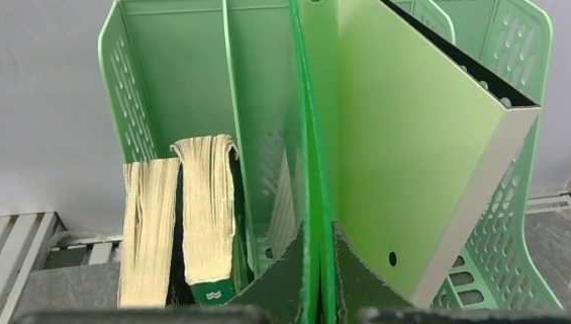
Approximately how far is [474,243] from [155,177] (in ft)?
1.14

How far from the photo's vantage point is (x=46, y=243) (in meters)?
0.54

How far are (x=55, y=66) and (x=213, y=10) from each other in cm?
19.0

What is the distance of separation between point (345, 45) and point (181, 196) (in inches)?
5.64

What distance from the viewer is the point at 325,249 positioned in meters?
0.11

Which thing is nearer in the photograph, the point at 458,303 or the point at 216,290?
the point at 216,290

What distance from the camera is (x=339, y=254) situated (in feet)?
0.35

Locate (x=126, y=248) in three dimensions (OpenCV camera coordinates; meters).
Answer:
(-0.087, 0.048, 0.248)

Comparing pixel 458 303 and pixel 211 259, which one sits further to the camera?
pixel 458 303

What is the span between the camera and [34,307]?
45.6 cm

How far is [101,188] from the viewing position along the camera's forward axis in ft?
1.78

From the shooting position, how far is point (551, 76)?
19.32 inches

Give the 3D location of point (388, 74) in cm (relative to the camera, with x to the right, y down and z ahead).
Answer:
(5.6, -4.7, 23.4)

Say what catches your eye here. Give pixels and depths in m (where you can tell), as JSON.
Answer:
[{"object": "folder", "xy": [307, 58]}, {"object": "rack", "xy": [507, 37], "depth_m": 0.366}, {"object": "pale green file", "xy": [406, 139], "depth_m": 0.221}]

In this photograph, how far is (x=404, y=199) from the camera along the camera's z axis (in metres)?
0.23

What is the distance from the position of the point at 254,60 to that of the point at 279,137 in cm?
8.7

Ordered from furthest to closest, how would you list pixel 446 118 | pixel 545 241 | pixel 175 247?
1. pixel 545 241
2. pixel 175 247
3. pixel 446 118

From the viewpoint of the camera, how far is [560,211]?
20.76 inches
